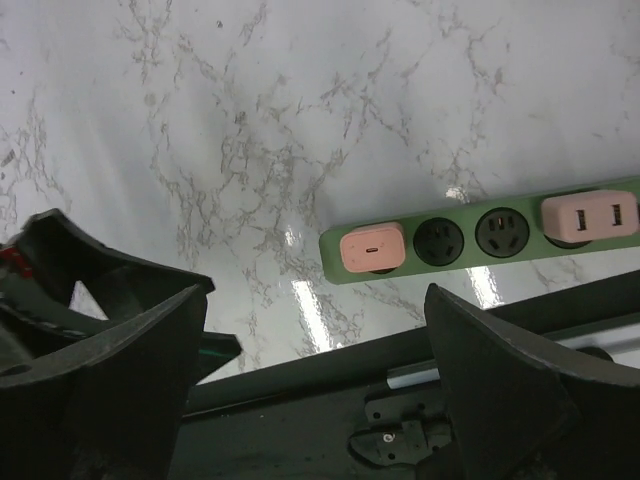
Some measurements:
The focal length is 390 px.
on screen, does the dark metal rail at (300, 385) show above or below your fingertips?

The dark metal rail at (300, 385) appears below the fingertips in the photo.

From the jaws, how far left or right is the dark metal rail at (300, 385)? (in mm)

It comes to 15 mm left.

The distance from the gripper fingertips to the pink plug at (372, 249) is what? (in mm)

My estimate: 123 mm.

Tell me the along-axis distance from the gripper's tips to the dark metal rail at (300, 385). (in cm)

5.8 cm or so.

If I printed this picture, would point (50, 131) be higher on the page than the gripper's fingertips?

Yes.

